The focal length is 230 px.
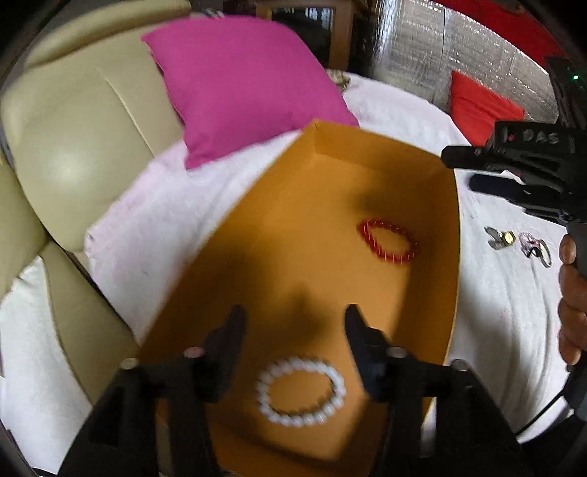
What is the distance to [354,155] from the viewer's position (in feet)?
0.966

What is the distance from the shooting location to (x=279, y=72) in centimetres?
31.7

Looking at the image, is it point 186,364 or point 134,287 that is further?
point 134,287

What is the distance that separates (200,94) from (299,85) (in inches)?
7.35

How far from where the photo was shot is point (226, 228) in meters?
0.187

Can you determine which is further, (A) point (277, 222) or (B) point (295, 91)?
(B) point (295, 91)

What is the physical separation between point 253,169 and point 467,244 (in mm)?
318

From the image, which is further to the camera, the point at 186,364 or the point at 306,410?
the point at 306,410

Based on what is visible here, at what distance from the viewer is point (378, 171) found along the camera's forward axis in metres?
0.296

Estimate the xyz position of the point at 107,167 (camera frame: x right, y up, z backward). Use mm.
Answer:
(-300, 136, -252)

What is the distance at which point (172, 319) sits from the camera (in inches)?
6.02

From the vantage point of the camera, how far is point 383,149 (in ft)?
0.866

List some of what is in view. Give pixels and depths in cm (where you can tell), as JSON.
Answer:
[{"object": "red bead bracelet", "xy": [389, 237]}, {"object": "open orange box", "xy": [433, 301], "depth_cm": 16.9}, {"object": "white bead bracelet", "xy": [300, 391]}]

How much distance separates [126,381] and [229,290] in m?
0.154

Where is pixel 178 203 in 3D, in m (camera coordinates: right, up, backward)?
(-0.157, 0.066, -0.275)

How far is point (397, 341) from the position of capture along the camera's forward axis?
173mm

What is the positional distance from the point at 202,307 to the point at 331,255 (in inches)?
5.20

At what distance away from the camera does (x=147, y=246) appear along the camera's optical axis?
245mm
